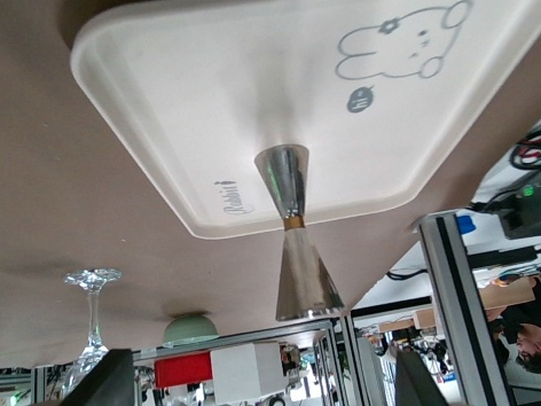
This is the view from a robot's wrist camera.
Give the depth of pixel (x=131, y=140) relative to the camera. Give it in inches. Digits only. 10.2
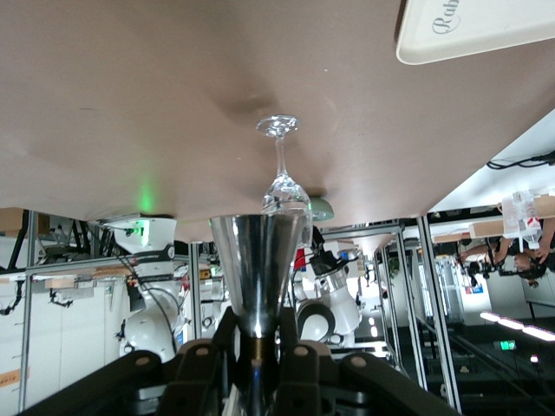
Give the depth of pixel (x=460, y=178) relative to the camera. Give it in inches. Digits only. 38.7
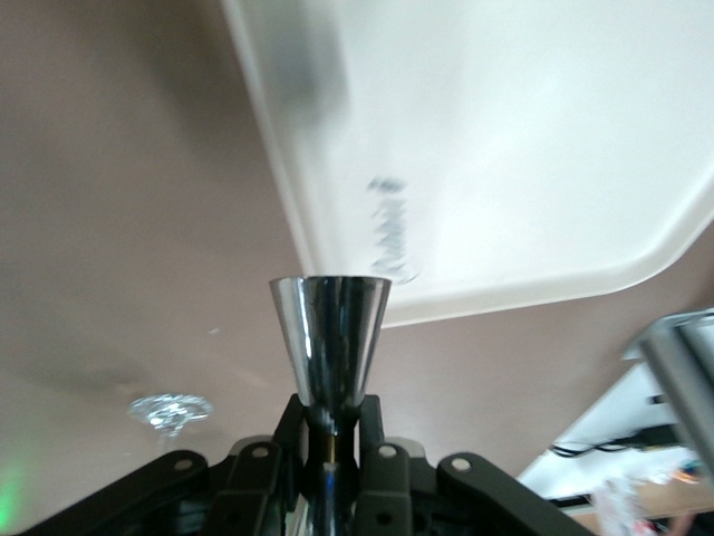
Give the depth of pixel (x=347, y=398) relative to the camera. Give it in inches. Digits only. 5.1
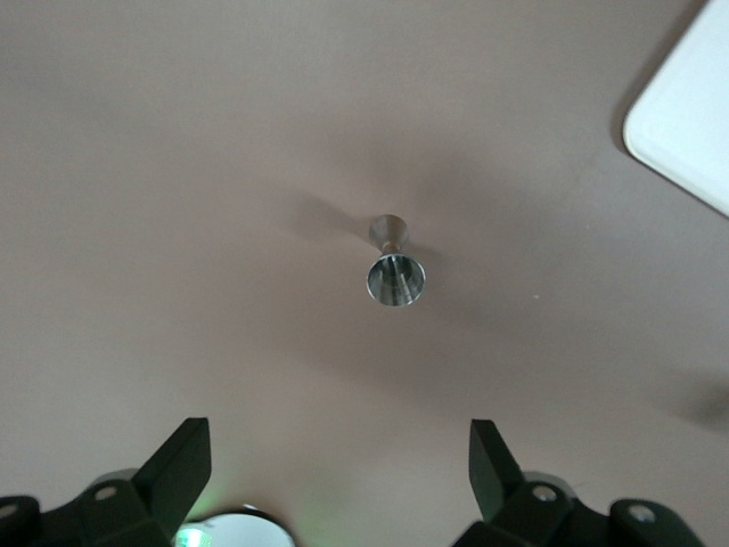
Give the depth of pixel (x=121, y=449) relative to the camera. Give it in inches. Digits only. 22.9
